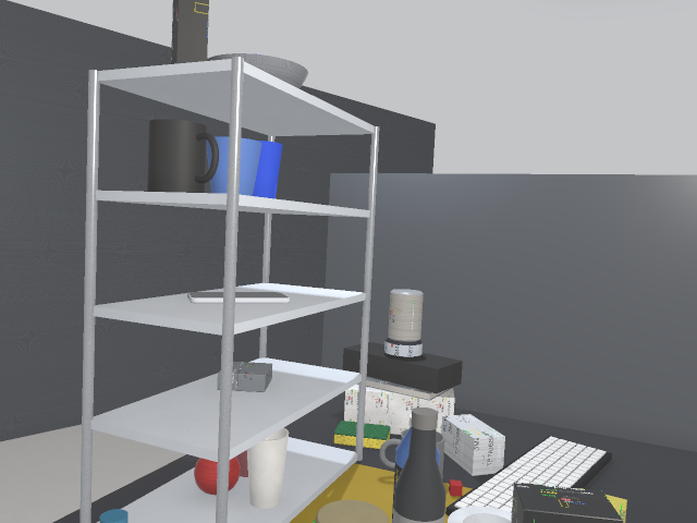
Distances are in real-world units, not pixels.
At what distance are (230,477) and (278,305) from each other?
11.00 inches

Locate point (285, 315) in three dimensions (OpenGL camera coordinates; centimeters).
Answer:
(-8.7, -7.5, -78.1)

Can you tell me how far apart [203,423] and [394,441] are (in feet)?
1.24

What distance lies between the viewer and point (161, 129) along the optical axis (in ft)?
2.52

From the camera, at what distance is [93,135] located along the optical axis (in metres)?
0.73

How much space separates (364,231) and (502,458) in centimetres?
68.3

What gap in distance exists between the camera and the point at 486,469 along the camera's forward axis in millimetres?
1032

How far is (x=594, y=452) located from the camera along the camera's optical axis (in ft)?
3.66

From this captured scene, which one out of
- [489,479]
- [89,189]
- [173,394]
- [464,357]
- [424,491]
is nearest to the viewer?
[424,491]

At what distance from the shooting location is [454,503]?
2.904ft

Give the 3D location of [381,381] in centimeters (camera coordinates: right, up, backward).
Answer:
(7.3, -26.4, -123.6)

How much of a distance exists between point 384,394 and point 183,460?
1.405ft

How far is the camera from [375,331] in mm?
1498

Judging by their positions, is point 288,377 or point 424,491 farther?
point 288,377

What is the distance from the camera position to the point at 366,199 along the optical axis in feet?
4.90

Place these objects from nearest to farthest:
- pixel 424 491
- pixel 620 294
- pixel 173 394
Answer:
1. pixel 424 491
2. pixel 173 394
3. pixel 620 294

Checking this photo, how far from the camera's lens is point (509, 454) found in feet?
3.71

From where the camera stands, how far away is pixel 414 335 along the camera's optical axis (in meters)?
1.25

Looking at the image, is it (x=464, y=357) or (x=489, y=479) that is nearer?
(x=489, y=479)

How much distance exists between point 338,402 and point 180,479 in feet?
1.79

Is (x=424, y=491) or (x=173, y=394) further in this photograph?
(x=173, y=394)

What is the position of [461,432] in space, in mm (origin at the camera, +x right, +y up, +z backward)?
(213, -322, -1064)

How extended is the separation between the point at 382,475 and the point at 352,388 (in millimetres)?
250
